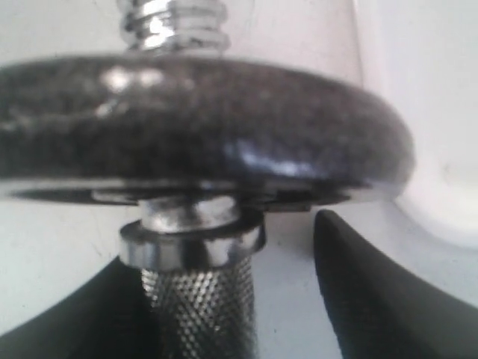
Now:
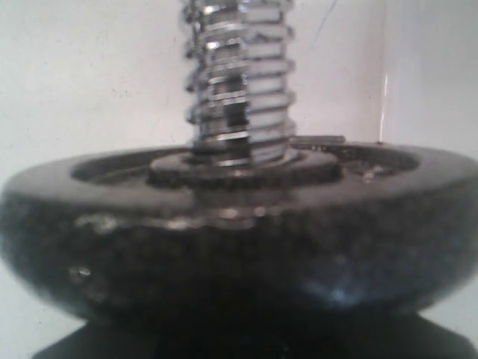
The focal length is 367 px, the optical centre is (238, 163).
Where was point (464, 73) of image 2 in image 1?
out of view
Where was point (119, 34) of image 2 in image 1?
out of view
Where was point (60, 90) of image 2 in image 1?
out of view
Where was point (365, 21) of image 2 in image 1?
out of view
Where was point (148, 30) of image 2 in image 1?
out of view
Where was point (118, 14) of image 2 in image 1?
out of view
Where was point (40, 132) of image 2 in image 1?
out of view
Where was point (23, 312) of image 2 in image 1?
out of view
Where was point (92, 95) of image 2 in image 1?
out of view
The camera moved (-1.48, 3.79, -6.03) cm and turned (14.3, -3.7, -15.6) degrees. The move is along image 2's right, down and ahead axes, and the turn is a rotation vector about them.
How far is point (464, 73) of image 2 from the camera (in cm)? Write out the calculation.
Match in image 1: out of view, so can't triangulate
Depth ≈ 17.6 cm
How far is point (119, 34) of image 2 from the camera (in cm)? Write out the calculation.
Match in image 1: out of view, so can't triangulate
Depth ≈ 20.2 cm
